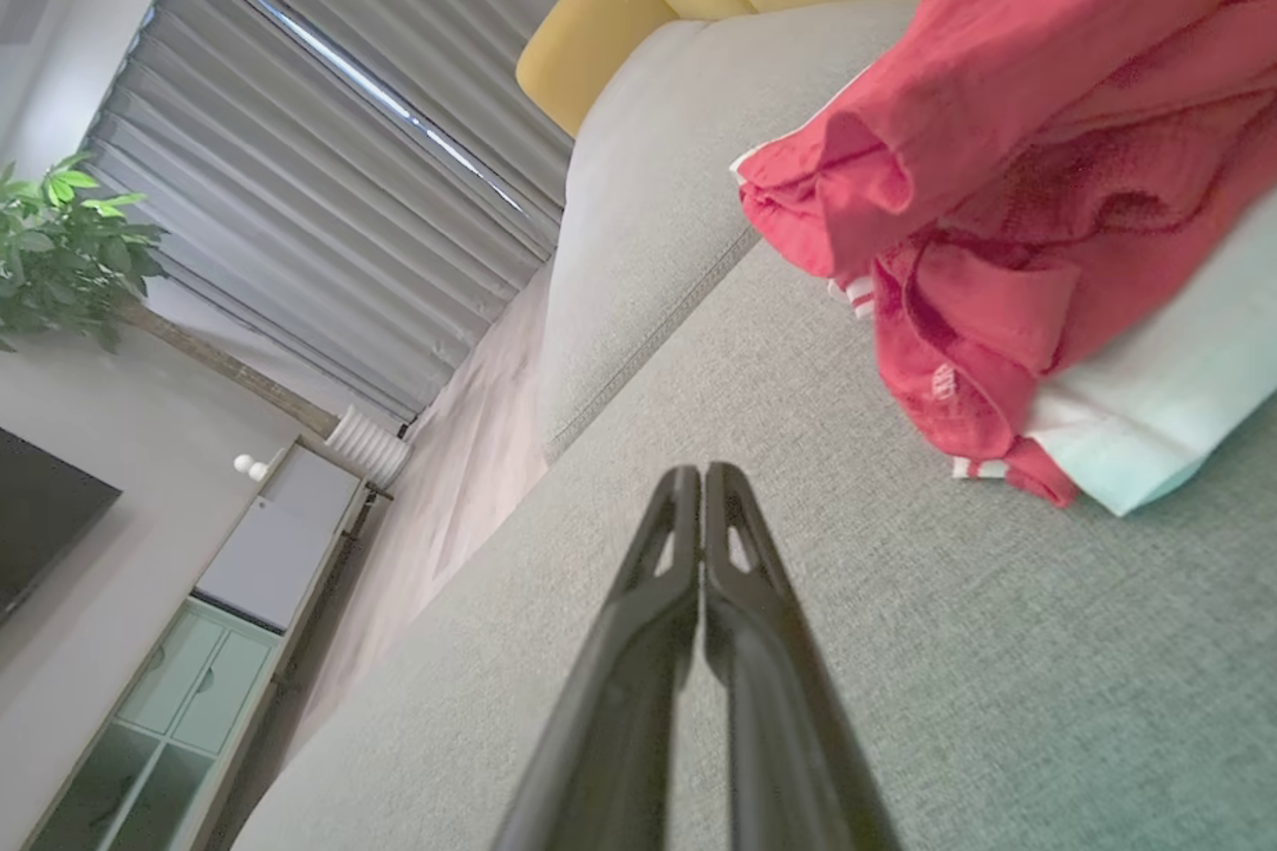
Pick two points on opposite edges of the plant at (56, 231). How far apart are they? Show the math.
Actual span ≈ 67.4 cm
Opposite edges: (56, 165), (56, 329)
Apparent span = 329 − 165 = 164 px
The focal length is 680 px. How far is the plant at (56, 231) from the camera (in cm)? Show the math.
Distance = focal length × actual span ÷ apparent span = 680 × 67.4 ÷ 164 = 279.5 cm
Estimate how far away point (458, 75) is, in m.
3.228
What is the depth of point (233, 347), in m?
3.431
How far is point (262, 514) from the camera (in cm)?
252.4
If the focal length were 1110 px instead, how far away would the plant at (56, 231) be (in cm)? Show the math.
Distance = focal length × actual span ÷ apparent span = 1110 × 67.4 ÷ 164 = 456.2 cm
